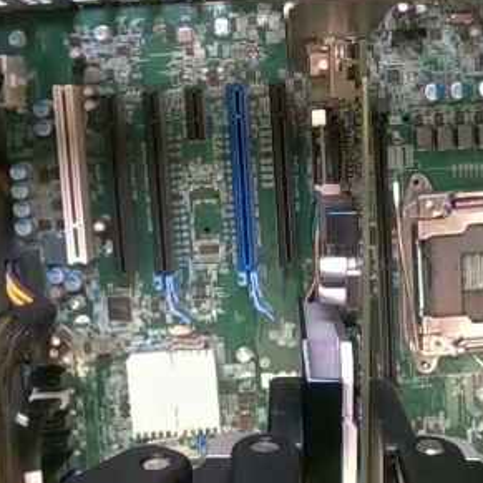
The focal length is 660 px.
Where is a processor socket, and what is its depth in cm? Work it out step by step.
Position in the image: (475, 248)
Endpoints: (472, 192), (480, 351)
Span in the image = sqrt((480 - 472)**2 + (351 - 192)**2) = 159 px
Physical span ~ 8.1 cm
Distance = focal length * physical span / span in the image = 660 * 8.1 / 159 = 33.6 cm
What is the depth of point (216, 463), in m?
0.116
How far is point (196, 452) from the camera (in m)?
0.338
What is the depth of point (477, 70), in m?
0.321
